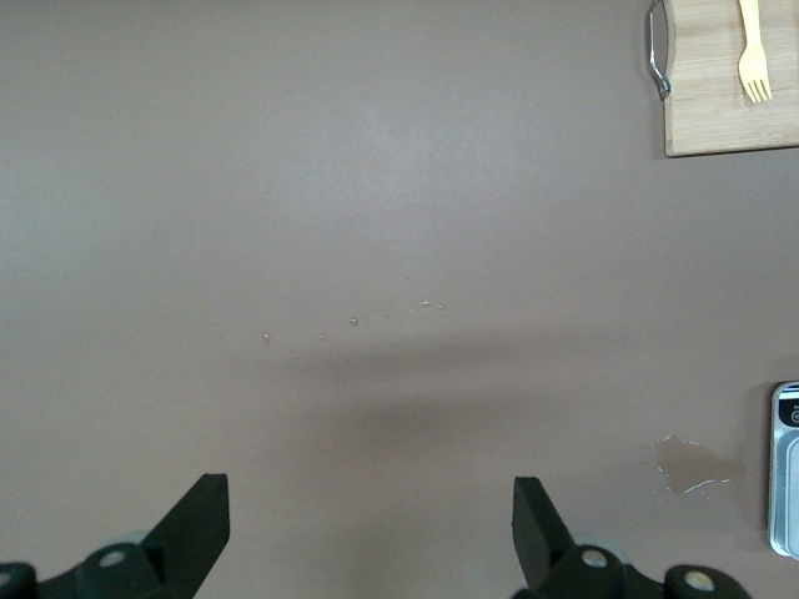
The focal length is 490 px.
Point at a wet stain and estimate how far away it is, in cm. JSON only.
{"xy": [689, 464], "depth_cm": 55.7}
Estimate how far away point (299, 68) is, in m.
0.510
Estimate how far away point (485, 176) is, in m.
0.519
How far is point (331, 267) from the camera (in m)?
0.541
